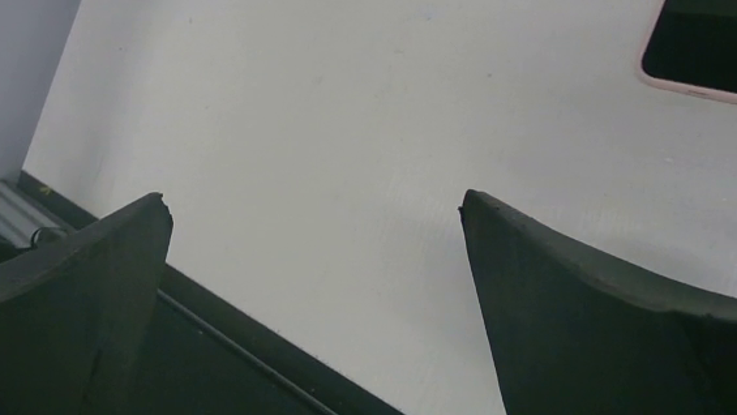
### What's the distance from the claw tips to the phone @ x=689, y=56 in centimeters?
~28.7 cm.

